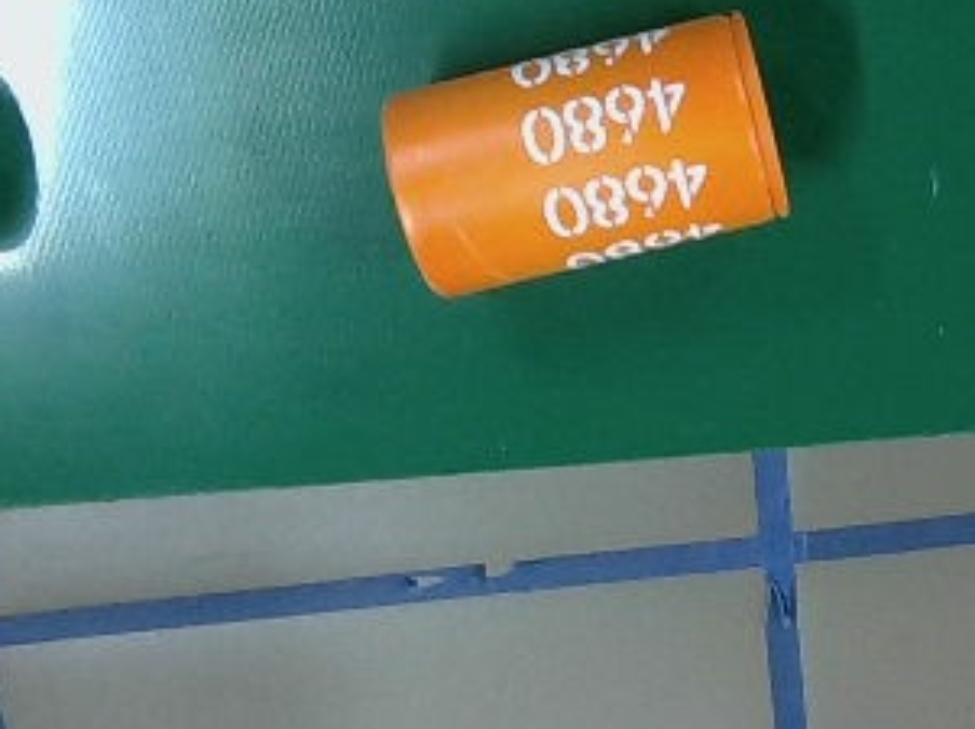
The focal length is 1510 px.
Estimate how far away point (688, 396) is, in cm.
36.2
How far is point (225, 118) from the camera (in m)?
0.346
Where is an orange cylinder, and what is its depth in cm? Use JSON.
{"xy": [578, 157], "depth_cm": 31.1}
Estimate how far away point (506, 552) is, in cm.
44.9
